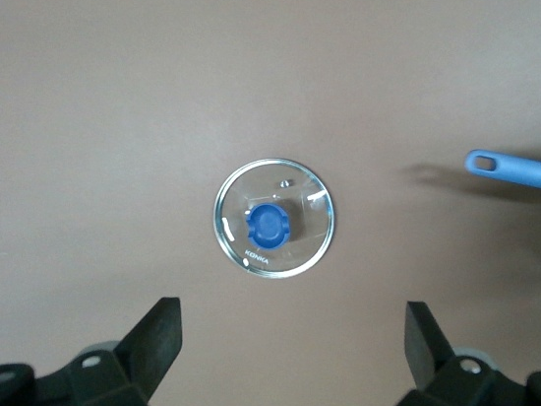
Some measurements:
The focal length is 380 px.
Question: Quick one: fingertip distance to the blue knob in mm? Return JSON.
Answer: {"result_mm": 340}

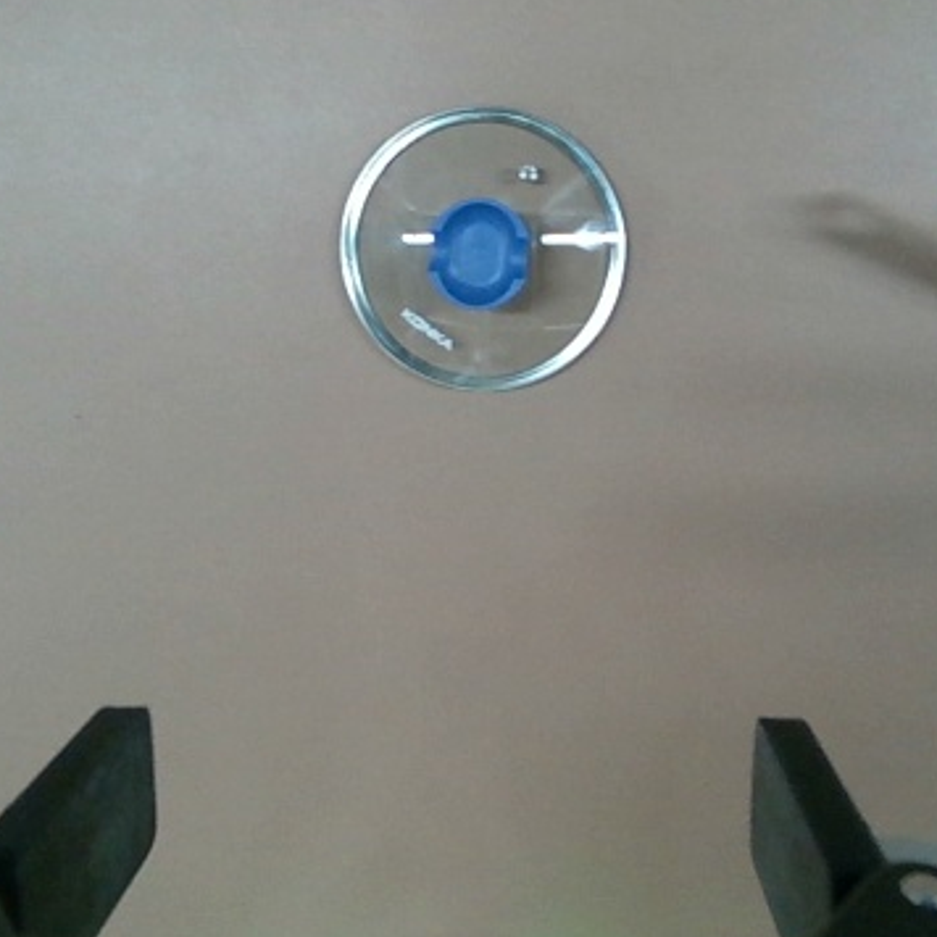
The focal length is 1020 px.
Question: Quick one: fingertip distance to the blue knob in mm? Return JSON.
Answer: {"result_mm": 431}

